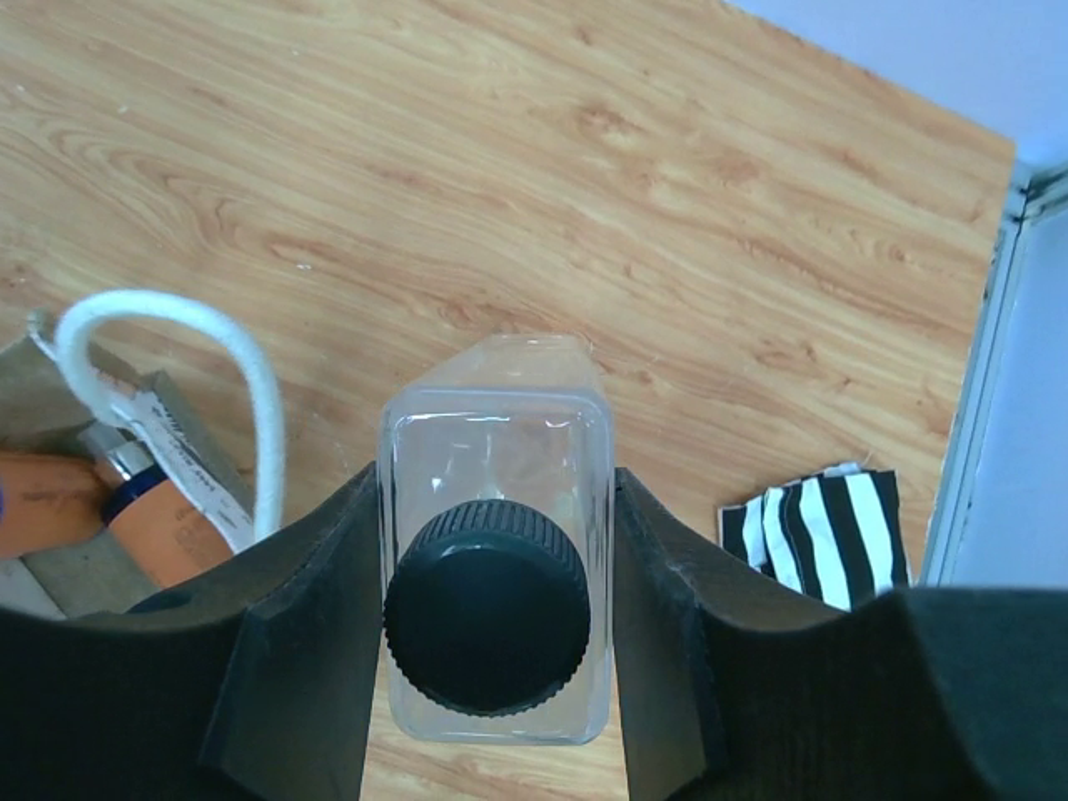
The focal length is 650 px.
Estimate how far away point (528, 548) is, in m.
0.107
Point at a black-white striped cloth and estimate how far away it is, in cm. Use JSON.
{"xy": [821, 533], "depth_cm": 47.9}
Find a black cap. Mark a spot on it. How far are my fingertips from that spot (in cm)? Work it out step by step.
Where the fingertips would meet: pixel (501, 481), depth ≈ 14.9 cm
Black cap: pixel (488, 596), depth ≈ 10.7 cm
Ahead = object depth - fingertip depth = 10.7 - 14.9 = -4.2 cm
Right of the fingertips ≈ 0.0 cm
Down from the fingertips ≈ 1.4 cm
Straight-line distance = sqrt(ahead^2 + right^2 + down^2) = sqrt((-4.2)^2 + 0.0^2 + 1.4^2) = 4.4 cm
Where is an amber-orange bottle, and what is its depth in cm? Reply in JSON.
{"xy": [154, 521], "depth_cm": 36.7}
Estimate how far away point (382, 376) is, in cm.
45.5
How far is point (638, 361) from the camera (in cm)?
49.0
